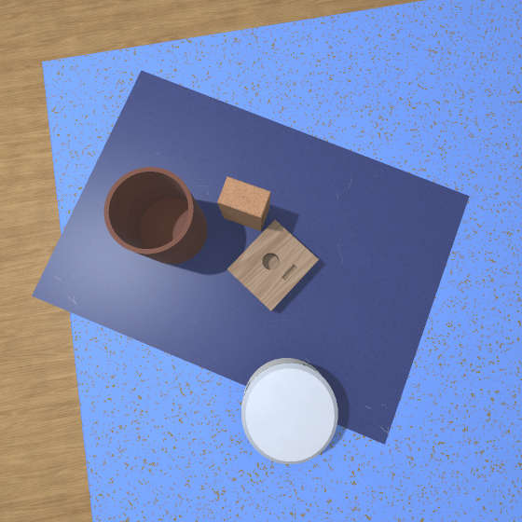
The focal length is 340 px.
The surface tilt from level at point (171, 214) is 0°.
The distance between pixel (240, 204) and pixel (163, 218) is 0.10 m.
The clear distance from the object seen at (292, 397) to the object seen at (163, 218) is 0.13 m.
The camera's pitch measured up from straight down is 7°.
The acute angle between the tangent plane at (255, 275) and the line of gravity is 90°.
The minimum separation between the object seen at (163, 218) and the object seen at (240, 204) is 0.02 m.
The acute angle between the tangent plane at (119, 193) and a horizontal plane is 89°.
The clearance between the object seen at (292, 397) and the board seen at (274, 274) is 0.05 m.
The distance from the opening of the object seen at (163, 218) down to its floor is 0.07 m.
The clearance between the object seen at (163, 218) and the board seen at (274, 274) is 0.04 m.
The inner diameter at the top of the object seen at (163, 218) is 0.06 m.
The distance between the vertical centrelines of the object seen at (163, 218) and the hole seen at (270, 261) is 0.11 m.
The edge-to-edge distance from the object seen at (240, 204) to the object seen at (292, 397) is 0.13 m.
